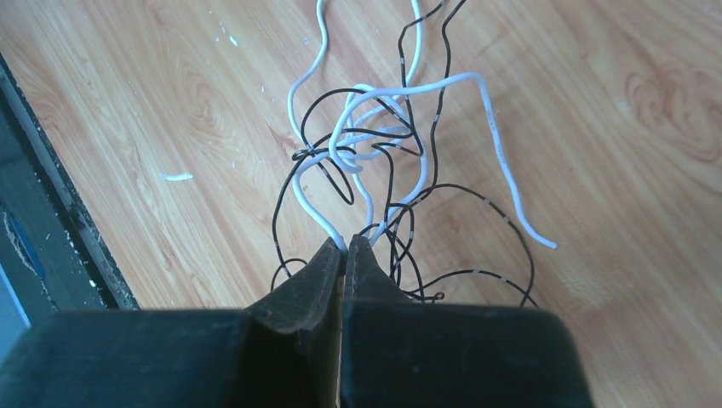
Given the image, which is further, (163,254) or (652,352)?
(163,254)

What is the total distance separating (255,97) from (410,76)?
3.98 inches

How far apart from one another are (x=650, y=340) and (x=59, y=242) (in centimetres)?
44.7

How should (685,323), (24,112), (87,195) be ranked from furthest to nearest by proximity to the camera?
1. (24,112)
2. (87,195)
3. (685,323)

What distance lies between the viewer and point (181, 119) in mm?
258

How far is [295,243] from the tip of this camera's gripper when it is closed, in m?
0.09

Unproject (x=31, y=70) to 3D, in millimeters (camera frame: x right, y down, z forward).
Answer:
(-292, -118, 325)

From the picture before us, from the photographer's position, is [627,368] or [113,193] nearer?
[627,368]

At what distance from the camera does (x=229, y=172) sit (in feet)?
0.81

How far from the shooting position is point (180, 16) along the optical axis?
9.71 inches

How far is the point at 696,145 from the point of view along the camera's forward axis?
0.15 meters

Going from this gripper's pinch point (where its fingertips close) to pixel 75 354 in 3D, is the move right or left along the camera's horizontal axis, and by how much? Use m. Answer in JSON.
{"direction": "left", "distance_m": 0.018}

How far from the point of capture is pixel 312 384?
0.06 m

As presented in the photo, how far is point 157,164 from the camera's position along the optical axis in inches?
10.79

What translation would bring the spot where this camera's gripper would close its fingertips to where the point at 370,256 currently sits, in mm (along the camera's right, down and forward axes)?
(10, 0, -32)

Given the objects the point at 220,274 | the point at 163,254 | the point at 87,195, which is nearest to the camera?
the point at 220,274

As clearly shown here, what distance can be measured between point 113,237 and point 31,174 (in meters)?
0.12

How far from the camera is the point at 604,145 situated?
6.24 inches

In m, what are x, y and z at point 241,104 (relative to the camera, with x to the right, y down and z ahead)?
(-0.075, -0.063, 0.235)

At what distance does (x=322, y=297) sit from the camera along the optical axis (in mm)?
85

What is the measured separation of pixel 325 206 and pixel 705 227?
17.7cm

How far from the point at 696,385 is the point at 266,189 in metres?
0.24

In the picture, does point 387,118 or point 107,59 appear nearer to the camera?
point 387,118

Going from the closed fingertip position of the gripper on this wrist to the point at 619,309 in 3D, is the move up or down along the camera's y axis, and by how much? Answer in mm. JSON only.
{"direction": "down", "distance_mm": 31}

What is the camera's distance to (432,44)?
0.599 feet

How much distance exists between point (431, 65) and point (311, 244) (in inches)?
4.88

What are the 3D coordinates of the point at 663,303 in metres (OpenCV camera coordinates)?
(0.133, 0.044, 0.157)
